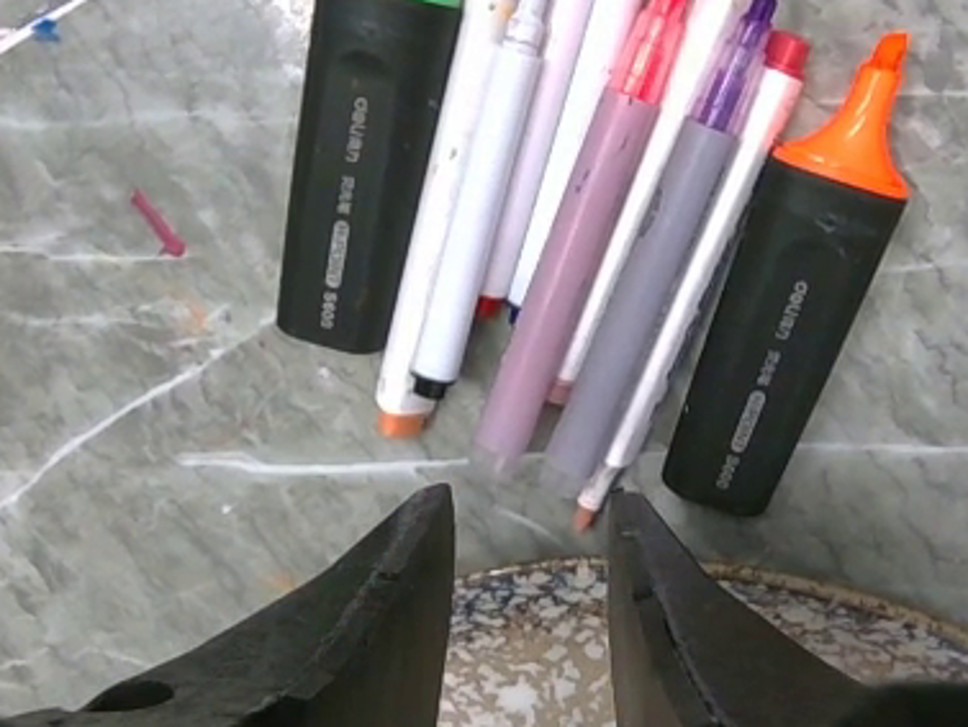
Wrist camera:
In a straight line, how far is the green highlighter @ 383,6 from the fingertips in centimetres?

The green highlighter @ 383,6 is located 10.0 cm from the end effector's fingertips.

how far is the purple marker @ 704,147 in front of gripper along the direction its pointing
Report lengths in centimetres.

The gripper's remaining advance to be level with the purple marker @ 704,147 is 7.1 cm.

how far forward must the claw go to be level with the orange highlighter @ 830,199
Report lengths in centimetres.

The orange highlighter @ 830,199 lies ahead of the gripper tips, along the gripper axis, by 6.6 cm.

left/right distance from the fingertips to the orange highlighter @ 830,199
Report lengths in centimetres.

Compared with the fingertips, the orange highlighter @ 830,199 sits off to the side by 5.5 cm right.

Can you confirm the purple marker @ 704,147 lies to the right of the end effector?

yep

